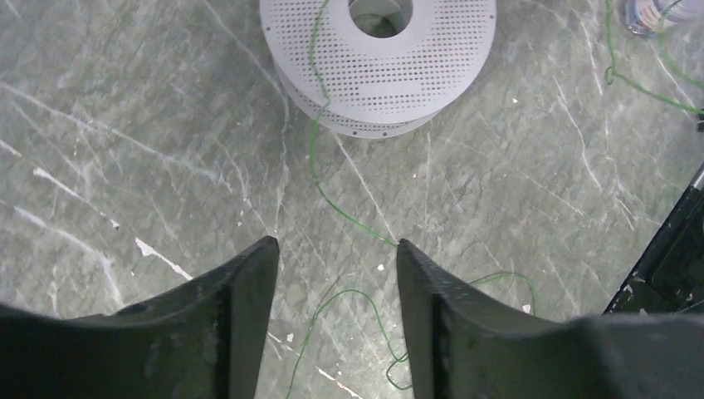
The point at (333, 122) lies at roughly three hundred fifty-six millimetres from the camera.
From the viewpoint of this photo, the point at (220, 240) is three hundred forty-eight millimetres away.
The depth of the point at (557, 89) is three hundred seventy-nine millimetres.
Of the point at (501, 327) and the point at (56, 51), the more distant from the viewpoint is the point at (56, 51).
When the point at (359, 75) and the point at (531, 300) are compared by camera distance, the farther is the point at (531, 300).
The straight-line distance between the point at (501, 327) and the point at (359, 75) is two hundred sixty-five millimetres.
